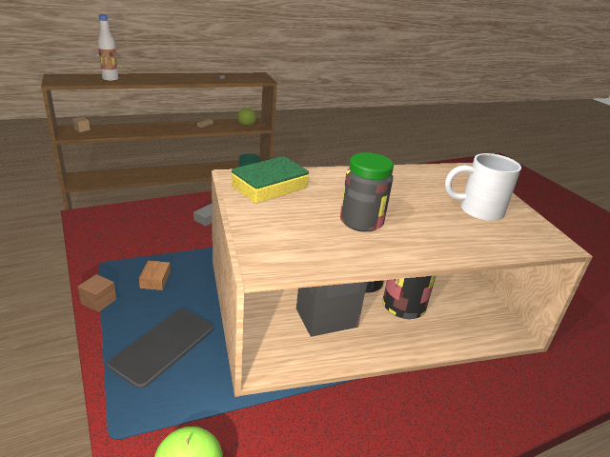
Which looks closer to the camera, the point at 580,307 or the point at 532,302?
the point at 532,302

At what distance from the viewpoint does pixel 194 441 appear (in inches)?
20.72

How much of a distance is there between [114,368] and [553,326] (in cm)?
64.8

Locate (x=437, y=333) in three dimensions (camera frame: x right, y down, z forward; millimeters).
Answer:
(211, 168, 789)

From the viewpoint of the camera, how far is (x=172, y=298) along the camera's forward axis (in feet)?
2.68

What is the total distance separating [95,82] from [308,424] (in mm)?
1686

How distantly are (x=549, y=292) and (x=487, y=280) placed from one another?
0.16 m

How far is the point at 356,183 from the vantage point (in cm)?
65.3

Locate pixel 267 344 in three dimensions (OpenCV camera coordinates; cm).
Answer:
(-5.6, 17.3, 73.6)

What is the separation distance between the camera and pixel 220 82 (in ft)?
6.65

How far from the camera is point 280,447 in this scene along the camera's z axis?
0.60 m

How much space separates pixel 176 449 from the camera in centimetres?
51.7

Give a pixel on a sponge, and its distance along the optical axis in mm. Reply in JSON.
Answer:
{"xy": [269, 179], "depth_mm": 737}

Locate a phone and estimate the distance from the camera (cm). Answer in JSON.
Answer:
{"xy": [159, 348], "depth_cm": 71.0}

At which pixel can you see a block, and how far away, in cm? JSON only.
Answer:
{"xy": [154, 275], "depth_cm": 82.9}

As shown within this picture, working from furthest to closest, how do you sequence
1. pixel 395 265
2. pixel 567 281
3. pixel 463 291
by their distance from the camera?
pixel 463 291
pixel 567 281
pixel 395 265

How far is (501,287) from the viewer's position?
2.869 ft

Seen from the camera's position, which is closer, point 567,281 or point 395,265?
point 395,265

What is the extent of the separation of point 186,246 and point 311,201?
316mm

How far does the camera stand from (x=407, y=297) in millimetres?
784
